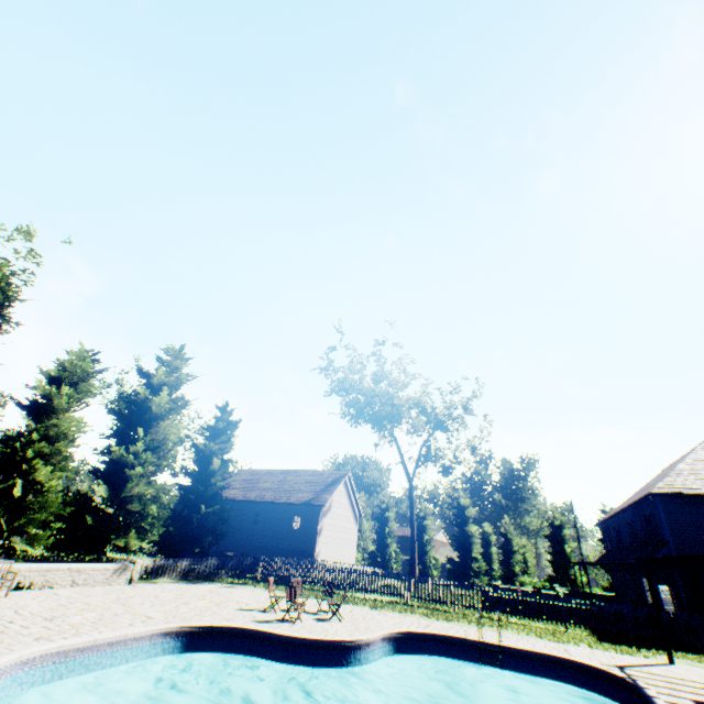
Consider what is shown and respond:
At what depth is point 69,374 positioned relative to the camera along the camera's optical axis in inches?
697

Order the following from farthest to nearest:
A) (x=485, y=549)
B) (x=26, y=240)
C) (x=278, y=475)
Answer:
(x=485, y=549)
(x=278, y=475)
(x=26, y=240)

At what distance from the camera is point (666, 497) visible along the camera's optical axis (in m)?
20.5

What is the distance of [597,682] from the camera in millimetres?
10758

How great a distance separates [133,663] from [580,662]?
13352 mm

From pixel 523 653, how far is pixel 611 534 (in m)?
27.6

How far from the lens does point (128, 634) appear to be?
368 inches

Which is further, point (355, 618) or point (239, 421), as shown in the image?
point (239, 421)

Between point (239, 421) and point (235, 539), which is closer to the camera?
point (239, 421)

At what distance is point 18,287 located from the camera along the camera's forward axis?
15141 mm

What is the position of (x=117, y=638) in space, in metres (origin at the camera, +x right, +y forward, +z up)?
(-6.08, 9.12, -7.42)

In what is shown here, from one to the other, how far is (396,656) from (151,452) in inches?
633

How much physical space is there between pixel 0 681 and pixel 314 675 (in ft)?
24.3

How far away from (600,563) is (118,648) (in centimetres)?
3308

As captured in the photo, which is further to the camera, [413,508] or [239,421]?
[413,508]

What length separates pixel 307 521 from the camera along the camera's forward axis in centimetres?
3547

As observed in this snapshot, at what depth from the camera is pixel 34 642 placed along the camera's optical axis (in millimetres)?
8008

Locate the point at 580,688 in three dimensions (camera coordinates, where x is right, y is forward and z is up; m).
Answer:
(7.18, 11.07, -10.57)

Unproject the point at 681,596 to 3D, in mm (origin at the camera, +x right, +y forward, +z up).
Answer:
(17637, 18844, -13102)

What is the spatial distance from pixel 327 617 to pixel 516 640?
23.9 feet

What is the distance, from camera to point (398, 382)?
33656 mm

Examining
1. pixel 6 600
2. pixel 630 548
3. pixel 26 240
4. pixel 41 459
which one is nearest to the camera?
pixel 6 600

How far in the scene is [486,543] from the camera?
2446 inches
